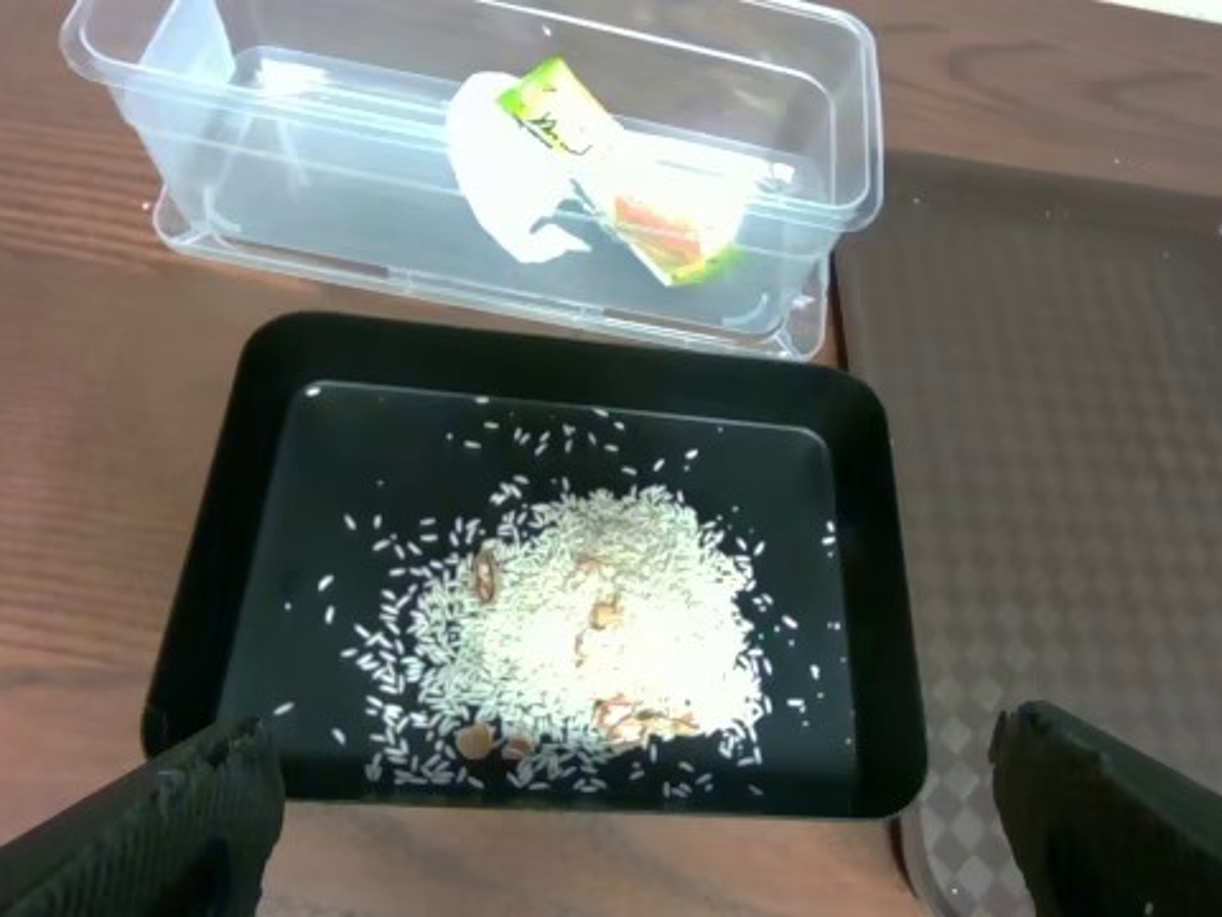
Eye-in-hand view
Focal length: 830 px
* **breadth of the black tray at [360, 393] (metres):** 0.189
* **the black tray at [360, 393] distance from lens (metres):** 0.368
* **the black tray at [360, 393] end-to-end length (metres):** 0.274
